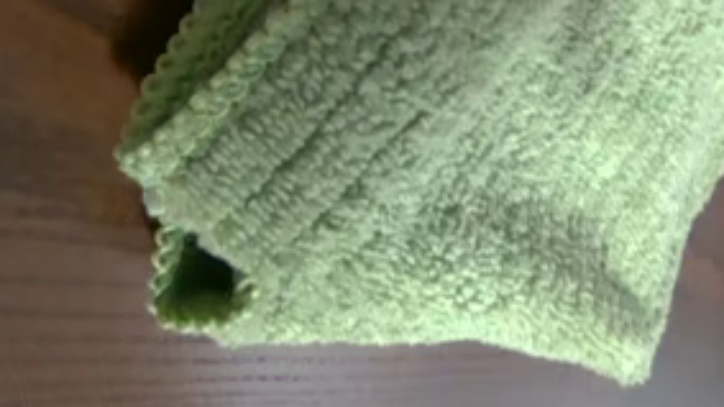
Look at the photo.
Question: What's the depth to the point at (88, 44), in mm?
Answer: approx. 95 mm

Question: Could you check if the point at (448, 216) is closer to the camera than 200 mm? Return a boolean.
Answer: true

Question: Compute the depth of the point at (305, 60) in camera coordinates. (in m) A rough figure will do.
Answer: approx. 0.09 m

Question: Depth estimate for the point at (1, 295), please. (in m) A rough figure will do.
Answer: approx. 0.11 m

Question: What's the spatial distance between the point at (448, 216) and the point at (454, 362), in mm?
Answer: approx. 117 mm

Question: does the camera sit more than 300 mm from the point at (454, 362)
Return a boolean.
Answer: false

